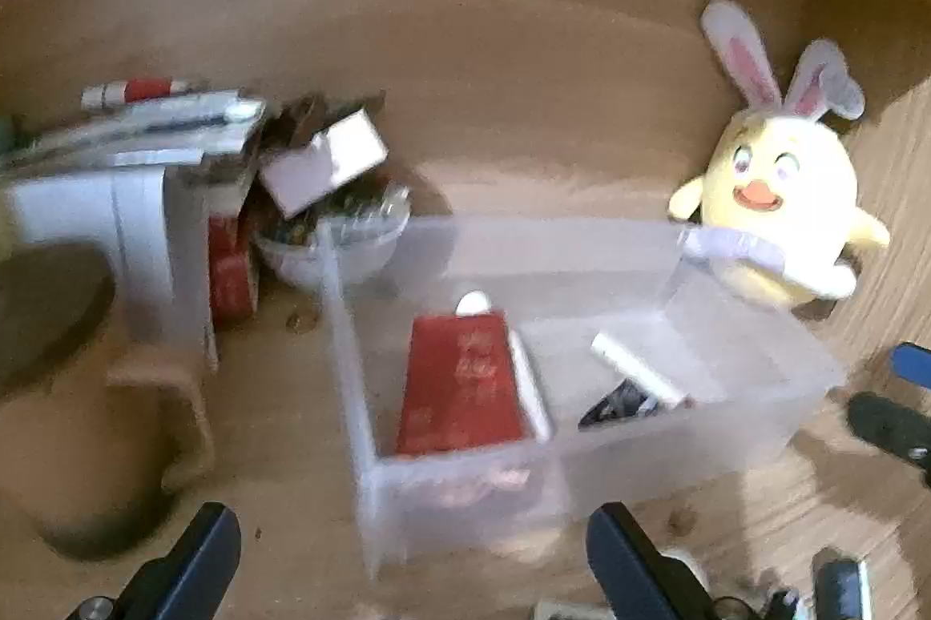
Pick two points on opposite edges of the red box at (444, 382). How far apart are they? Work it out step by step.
Real size ≈ 5.6 cm
Endpoints: (406, 387), (514, 374)
Apparent size = √((514 − 406)² + (387 − 374)²) = 109 px
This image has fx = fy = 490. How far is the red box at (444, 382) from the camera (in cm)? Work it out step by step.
Depth = focal length × real size / apparent size = 490 × 5.6 / 109 = 25.2 cm
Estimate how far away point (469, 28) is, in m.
0.289
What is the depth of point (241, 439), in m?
0.243
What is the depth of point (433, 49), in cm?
29.7
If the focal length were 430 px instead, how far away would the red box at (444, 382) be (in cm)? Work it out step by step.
Depth = focal length × real size / apparent size = 430 × 5.6 / 109 = 22.1 cm
